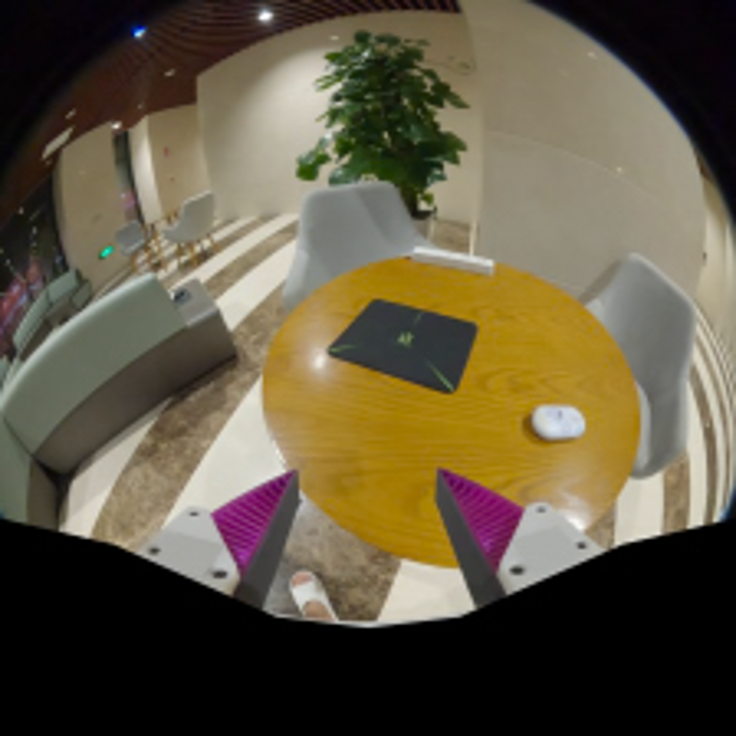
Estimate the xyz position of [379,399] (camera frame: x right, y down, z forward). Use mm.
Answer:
(18, 51, 457)

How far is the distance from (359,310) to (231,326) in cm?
166.8

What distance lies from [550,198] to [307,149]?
3.815 m

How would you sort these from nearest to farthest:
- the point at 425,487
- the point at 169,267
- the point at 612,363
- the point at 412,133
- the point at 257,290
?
the point at 425,487 < the point at 612,363 < the point at 412,133 < the point at 257,290 < the point at 169,267

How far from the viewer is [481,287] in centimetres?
68.1

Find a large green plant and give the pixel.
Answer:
(389, 116)

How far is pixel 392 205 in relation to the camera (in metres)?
1.248

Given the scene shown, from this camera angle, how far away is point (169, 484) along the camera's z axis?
107.0 centimetres

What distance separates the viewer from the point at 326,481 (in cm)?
36.1

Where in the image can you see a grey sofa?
(100, 363)

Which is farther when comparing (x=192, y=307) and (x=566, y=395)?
(x=192, y=307)

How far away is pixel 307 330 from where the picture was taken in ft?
1.943

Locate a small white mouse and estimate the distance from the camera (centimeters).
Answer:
[560, 422], 36.6 centimeters

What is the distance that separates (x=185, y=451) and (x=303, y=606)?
967mm

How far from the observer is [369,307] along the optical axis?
635 millimetres

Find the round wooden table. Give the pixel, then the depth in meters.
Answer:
(363, 428), 0.419 meters

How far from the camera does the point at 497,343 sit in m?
0.531

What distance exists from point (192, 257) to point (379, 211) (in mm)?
2999

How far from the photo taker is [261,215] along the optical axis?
14.003ft

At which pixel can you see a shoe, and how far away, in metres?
(310,596), 0.738 metres

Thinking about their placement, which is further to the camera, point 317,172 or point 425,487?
point 317,172

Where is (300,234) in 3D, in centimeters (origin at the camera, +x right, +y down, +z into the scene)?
(-31.6, -61.8, 122.1)
